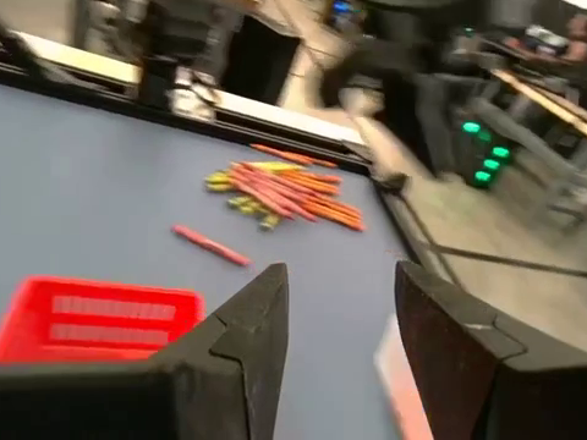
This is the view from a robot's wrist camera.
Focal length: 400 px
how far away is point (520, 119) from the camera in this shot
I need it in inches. Roughly 130.6 inches.
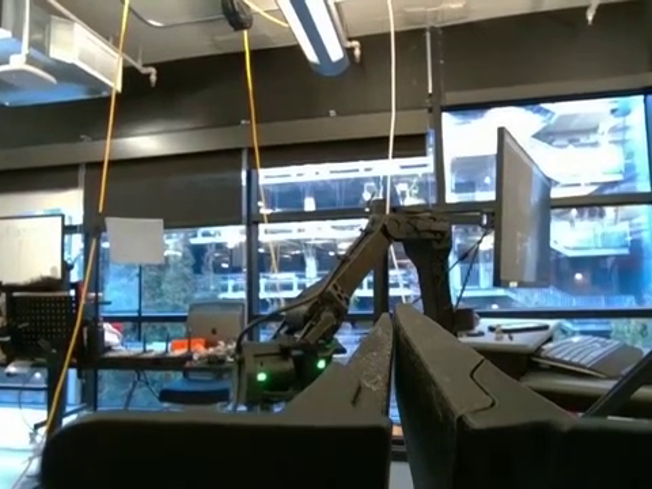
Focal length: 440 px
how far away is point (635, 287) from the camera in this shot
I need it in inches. Roughly 119.2 inches.
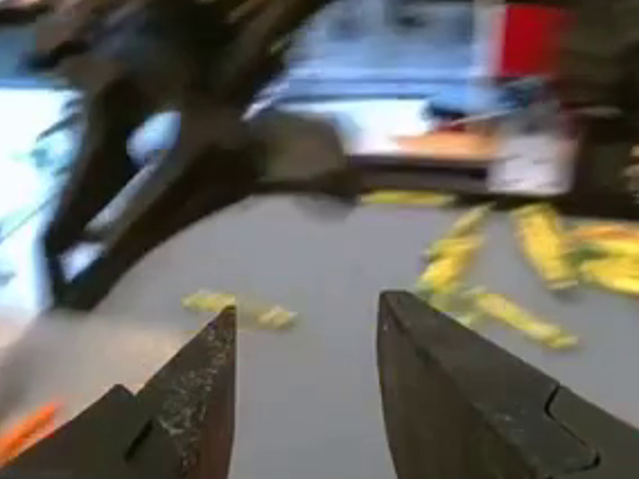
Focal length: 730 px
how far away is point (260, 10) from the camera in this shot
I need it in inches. Roughly 12.0 inches.
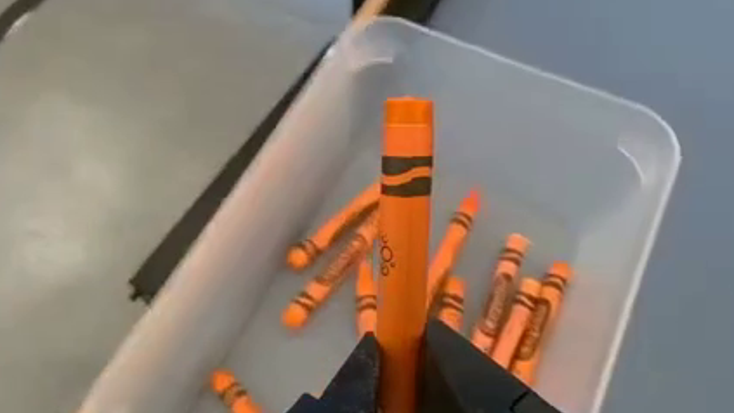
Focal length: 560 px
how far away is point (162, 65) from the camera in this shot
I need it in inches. Roughly 54.7 inches.
